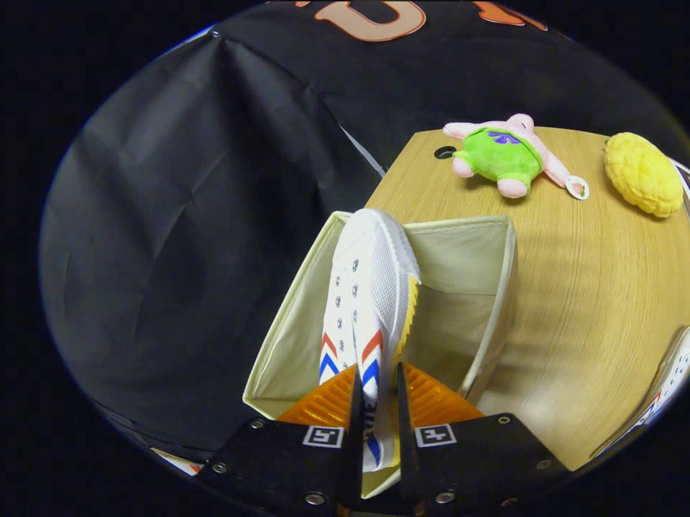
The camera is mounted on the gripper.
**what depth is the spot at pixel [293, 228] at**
82.8 cm.

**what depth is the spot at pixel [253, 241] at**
75.2 cm.

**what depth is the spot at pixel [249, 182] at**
70.1 cm.

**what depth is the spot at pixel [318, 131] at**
76.2 cm.

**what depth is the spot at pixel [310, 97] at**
68.4 cm.

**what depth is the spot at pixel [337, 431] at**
6.2 cm.

